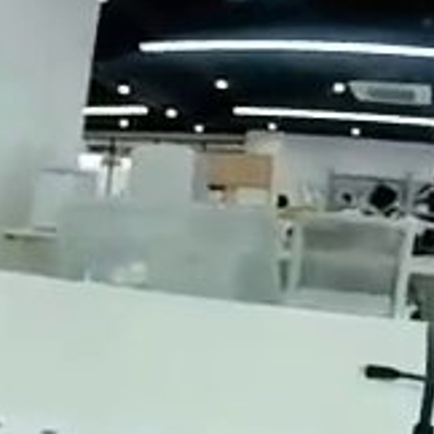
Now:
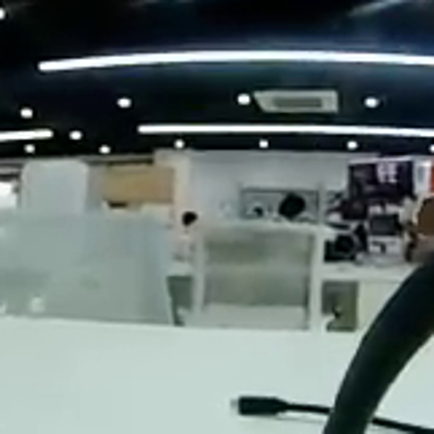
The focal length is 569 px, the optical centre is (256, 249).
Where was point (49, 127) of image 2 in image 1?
[145, 104]
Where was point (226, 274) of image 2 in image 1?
[318, 260]
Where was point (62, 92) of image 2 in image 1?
[161, 71]
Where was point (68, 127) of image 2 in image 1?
[164, 104]
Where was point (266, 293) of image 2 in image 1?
[356, 281]
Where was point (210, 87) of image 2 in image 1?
[306, 75]
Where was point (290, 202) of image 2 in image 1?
[381, 192]
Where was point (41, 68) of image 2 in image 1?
[142, 48]
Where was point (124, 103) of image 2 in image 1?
[221, 85]
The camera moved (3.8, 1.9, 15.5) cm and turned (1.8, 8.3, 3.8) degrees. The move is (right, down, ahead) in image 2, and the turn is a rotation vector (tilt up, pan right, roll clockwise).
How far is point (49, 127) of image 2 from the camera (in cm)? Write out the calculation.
Match in image 1: (145, 104)
Lens distortion: too large to triangulate
Depth by eye ≈ 532.3 cm
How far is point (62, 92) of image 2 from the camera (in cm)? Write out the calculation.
Match in image 1: (161, 71)
Lens distortion: too large to triangulate
Depth by eye ≈ 525.3 cm
